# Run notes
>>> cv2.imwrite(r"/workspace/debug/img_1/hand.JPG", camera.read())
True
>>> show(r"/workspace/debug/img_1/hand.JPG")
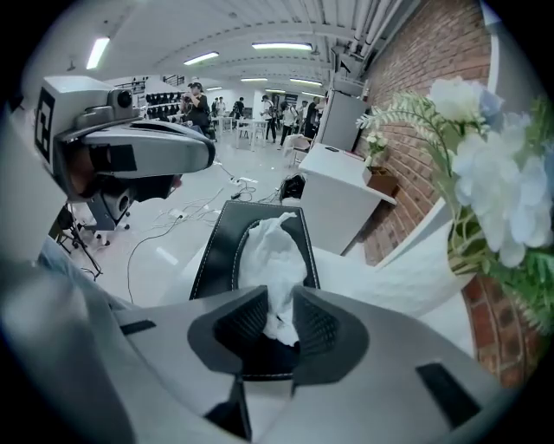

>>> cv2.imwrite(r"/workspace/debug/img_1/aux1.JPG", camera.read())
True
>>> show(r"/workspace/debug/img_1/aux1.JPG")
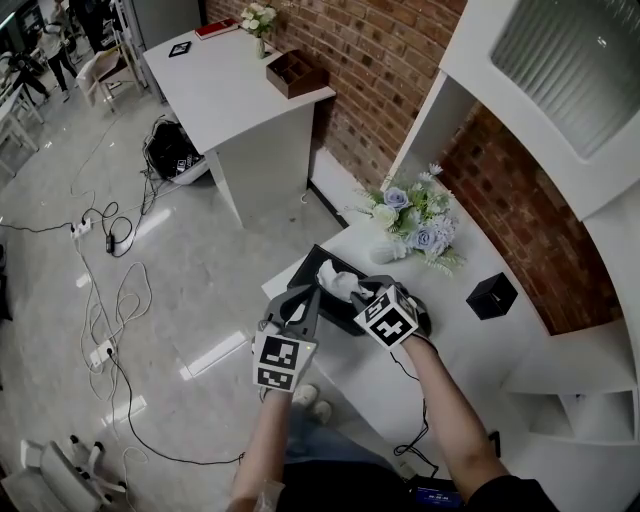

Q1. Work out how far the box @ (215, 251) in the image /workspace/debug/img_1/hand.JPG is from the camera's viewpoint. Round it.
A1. 0.13 metres.

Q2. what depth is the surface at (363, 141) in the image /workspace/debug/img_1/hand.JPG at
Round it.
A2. 1.42 metres.

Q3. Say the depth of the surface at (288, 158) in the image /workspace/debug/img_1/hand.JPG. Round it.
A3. 2.91 metres.

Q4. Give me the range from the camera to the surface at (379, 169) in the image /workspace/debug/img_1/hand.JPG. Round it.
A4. 0.69 metres.

